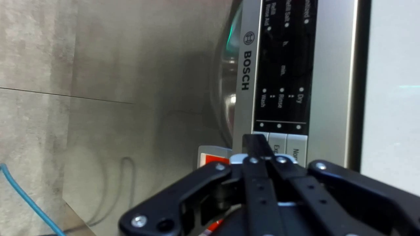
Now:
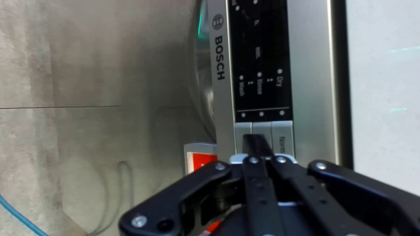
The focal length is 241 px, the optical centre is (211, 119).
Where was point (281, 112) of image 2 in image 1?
[298, 127]
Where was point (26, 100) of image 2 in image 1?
[44, 85]
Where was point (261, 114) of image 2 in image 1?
[278, 126]
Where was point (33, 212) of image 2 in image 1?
[32, 195]
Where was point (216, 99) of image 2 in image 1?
[237, 107]
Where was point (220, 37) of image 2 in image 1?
[249, 52]
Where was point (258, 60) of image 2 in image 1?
[282, 77]
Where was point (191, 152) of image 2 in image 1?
[205, 154]
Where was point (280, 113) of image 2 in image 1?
[297, 127]
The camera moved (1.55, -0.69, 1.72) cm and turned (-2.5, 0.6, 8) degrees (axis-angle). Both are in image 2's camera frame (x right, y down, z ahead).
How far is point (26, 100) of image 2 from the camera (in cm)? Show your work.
Match in image 1: (44, 85)
Lens distortion: small
With the camera's turn undone = (44, 85) rotated by (2.5, -0.6, -8) degrees = (35, 98)
Disparity in x = 35 - 26 = 9 px, too small to triangulate
Estimated depth ~ 69.6 cm
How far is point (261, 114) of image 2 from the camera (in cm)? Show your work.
Match in image 1: (278, 126)
Lens distortion: small
With the camera's turn undone = (278, 126) rotated by (2.5, -0.6, -8) degrees = (275, 106)
Disparity in x = 275 - 261 = 14 px
Pixels from centre = 275 - 211 = 64 px
Depth = (focal length * move right - pixels from centre * move ahead) / disparity = (241 * 1.55 - 64 * 1.72) / 14 = (373.55 - 110.08) / 14 = 263.47 / 14 = 18.8 cm
